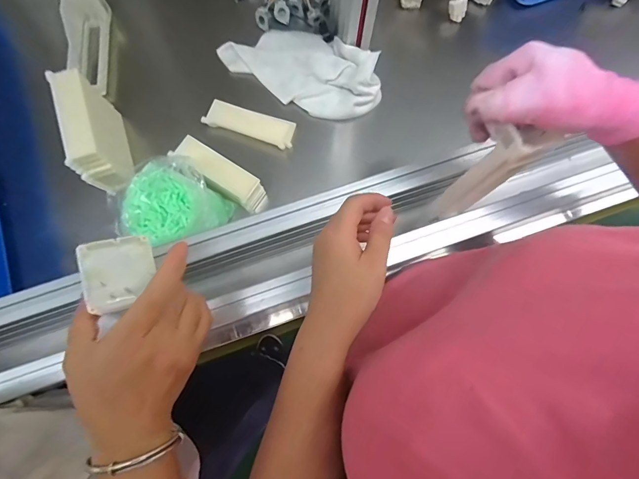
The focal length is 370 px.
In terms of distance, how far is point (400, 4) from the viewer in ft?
2.04

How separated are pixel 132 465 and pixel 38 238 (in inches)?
17.74

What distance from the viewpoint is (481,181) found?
1.122 feet

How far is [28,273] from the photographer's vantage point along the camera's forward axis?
52.1cm

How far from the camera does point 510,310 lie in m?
0.24

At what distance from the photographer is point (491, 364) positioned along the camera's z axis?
0.21m

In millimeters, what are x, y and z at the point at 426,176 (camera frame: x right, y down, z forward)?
(124, -72, 426)

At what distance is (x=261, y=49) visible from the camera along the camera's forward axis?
0.59 meters

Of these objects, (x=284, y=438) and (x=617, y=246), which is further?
(x=284, y=438)

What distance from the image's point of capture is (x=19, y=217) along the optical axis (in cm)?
54.6

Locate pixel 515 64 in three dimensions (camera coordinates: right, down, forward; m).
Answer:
(0.154, -0.138, 0.291)

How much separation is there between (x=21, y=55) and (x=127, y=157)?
14.26 inches

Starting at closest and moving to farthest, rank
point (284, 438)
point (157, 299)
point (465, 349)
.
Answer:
point (465, 349) → point (157, 299) → point (284, 438)

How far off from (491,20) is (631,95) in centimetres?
46.3

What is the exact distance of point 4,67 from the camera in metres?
0.62

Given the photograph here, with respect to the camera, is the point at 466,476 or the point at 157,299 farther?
the point at 157,299

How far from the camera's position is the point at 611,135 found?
0.29 meters

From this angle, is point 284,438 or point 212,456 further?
point 212,456

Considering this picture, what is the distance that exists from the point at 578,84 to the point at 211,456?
2.191 feet

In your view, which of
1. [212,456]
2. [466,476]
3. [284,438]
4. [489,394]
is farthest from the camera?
[212,456]

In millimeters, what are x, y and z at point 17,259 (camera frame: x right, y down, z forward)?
(-427, 28, 521)

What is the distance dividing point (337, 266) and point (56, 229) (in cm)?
52.3

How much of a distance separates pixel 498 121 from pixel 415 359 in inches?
7.81
